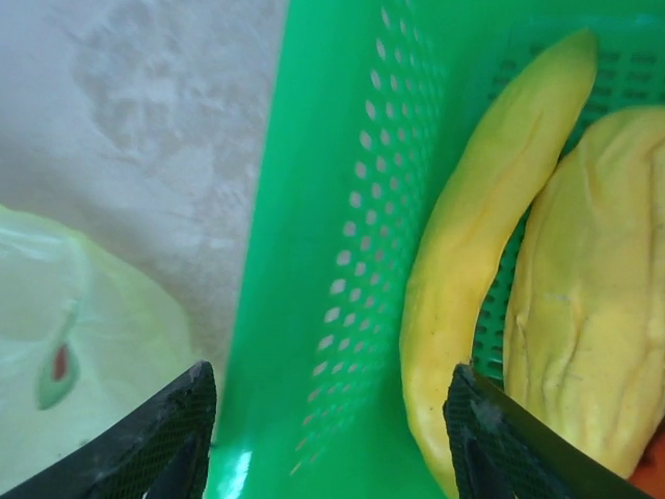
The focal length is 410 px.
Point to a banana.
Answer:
[468, 281]

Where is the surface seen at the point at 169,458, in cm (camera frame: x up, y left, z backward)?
(-3.9, 2.9, -7.4)

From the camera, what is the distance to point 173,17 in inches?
7.90

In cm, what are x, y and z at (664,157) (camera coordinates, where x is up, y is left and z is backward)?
(2.5, -9.5, -11.6)

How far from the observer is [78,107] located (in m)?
0.218

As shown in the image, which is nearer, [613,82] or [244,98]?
[613,82]

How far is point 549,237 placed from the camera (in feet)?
0.424

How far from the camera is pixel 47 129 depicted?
0.735 ft

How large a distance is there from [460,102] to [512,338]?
86mm

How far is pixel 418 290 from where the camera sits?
13.9cm

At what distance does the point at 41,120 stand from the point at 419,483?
0.264 meters

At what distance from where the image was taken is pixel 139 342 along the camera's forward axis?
0.213 metres

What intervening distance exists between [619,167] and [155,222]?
197mm

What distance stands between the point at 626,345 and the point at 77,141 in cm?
25.9

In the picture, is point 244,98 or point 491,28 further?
point 244,98

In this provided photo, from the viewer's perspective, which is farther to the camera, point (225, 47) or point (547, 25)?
point (225, 47)

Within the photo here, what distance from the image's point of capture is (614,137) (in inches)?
4.79

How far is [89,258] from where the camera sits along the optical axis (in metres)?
0.220
